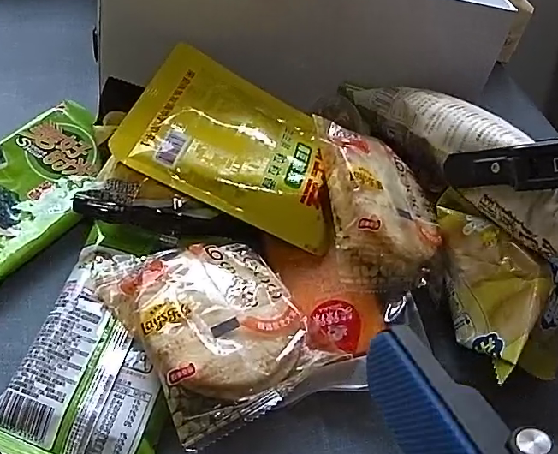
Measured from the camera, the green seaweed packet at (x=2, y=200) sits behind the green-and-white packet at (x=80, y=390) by 0.050 m.
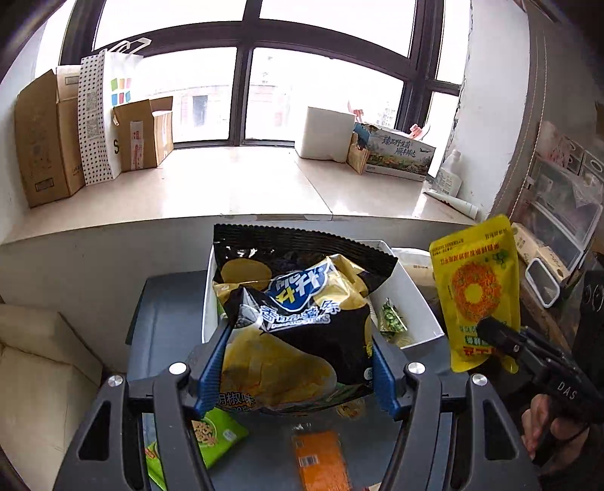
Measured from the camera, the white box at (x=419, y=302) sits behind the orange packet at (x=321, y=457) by 0.091 m.
